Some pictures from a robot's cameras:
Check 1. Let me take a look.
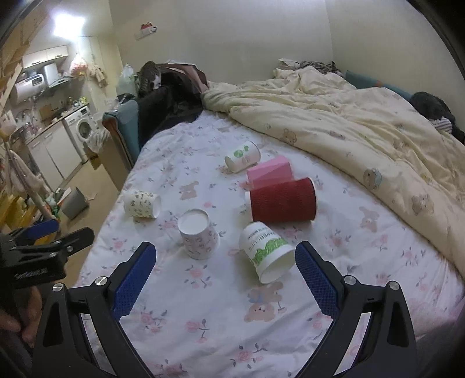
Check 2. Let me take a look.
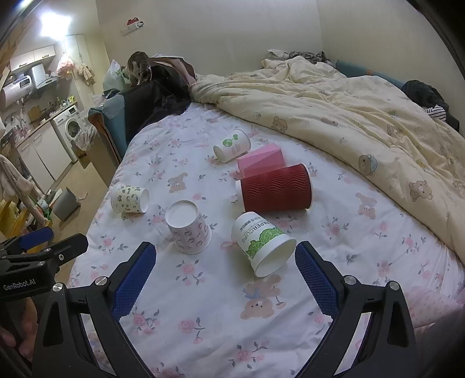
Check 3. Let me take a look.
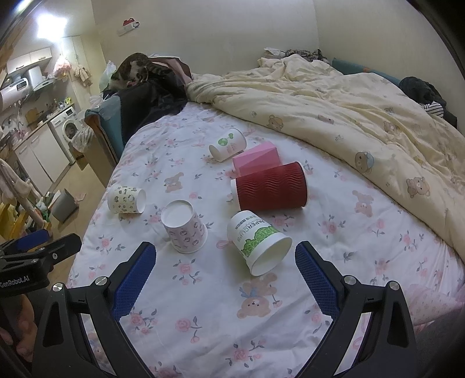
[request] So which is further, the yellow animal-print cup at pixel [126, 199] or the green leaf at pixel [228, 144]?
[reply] green leaf
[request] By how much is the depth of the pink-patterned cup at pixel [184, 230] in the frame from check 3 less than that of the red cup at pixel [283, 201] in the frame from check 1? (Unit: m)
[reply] 0.048
